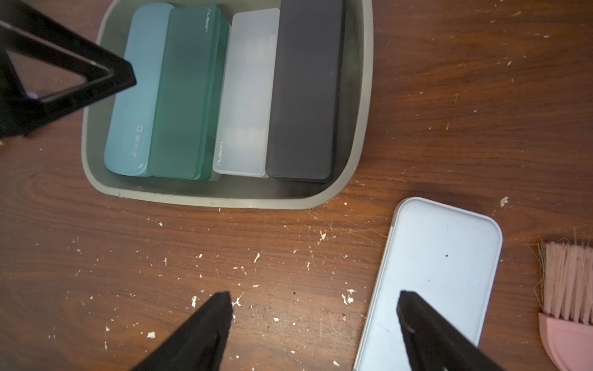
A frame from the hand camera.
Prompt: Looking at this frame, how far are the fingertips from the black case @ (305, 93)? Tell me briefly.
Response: The gap between the jaw tips and the black case @ (305, 93) is about 18.8 cm.

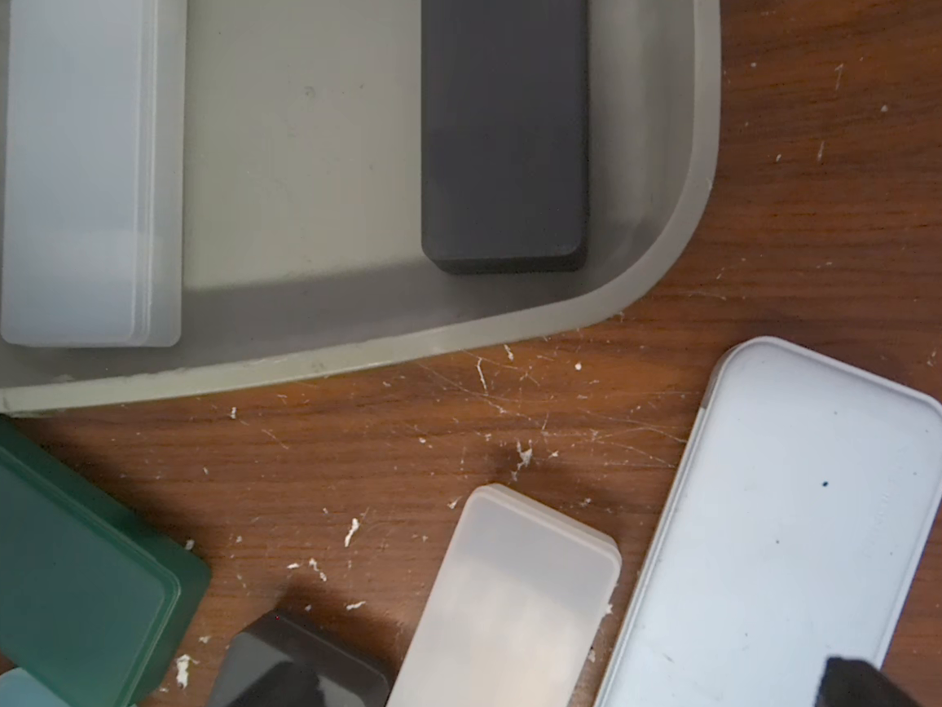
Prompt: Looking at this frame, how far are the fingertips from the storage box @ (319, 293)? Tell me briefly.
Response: The gap between the jaw tips and the storage box @ (319, 293) is about 21.5 cm.

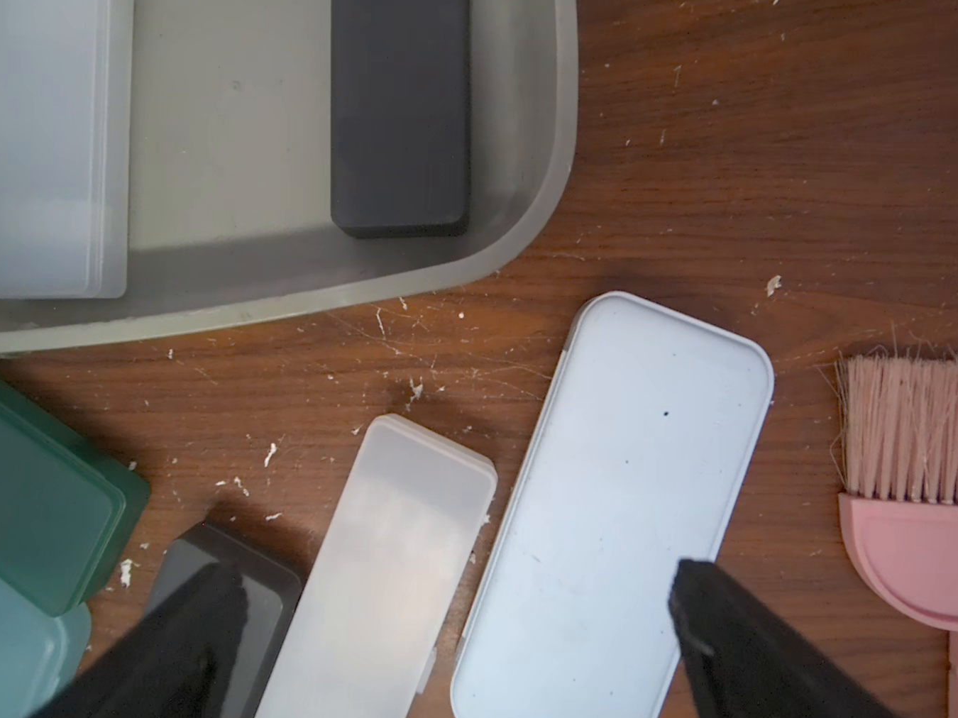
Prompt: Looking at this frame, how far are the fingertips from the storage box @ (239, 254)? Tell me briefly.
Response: The gap between the jaw tips and the storage box @ (239, 254) is about 22.2 cm.

